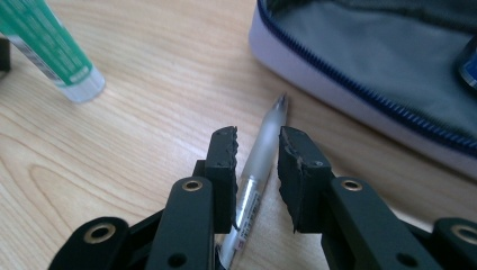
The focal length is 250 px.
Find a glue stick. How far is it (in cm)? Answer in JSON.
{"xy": [32, 27], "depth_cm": 11.5}
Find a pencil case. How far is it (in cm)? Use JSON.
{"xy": [368, 53], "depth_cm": 13.9}
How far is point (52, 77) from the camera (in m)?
0.138
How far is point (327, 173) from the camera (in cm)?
7.2
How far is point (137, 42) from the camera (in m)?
0.184
